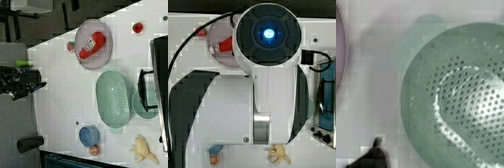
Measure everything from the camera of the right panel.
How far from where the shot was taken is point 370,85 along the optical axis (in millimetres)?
572

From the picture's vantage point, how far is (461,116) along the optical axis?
0.562 metres

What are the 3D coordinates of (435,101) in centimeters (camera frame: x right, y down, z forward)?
(1.8, 2.0, 55.7)

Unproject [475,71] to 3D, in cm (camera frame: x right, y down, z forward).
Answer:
(6.3, -1.4, 56.0)

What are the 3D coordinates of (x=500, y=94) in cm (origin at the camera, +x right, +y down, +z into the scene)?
(9.2, 1.2, 56.8)

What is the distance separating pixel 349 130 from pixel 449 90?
0.129 m

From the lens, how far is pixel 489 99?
0.567 metres

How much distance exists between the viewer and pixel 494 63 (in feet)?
1.831

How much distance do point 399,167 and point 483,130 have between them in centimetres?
10.8

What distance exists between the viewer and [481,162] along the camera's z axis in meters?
0.565

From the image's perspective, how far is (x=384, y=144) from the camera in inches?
22.62

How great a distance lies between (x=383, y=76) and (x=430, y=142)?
0.322ft

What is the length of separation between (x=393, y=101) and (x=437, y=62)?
0.240 feet

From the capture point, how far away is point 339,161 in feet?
1.853

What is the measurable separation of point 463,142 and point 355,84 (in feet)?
0.474

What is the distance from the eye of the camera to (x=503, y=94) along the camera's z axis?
568mm

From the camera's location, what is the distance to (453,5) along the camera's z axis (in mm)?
590
